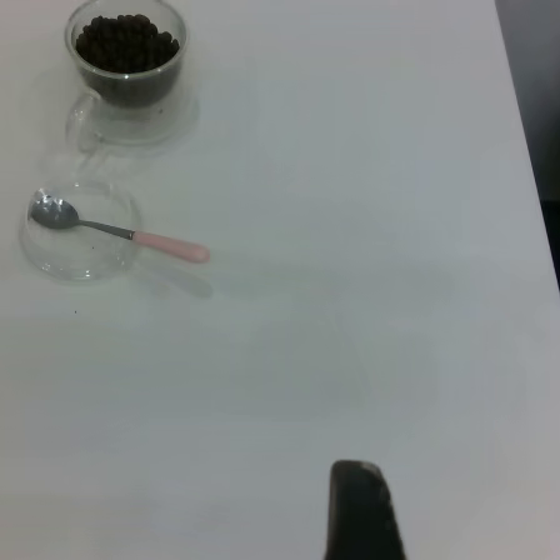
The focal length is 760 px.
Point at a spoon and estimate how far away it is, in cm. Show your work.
Position in the image: (53, 213)
Endpoints: (33, 204), (197, 262)
Span in pixels = √((197 − 33)² + (262 − 204)²) = 174 px
Real span ≈ 12.9 cm
Distance from the camera = focal length × real span / span in pixels = 760 × 12.9 / 174 = 56.3 cm
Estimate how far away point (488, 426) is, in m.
0.48
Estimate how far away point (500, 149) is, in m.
0.59
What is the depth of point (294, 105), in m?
0.61
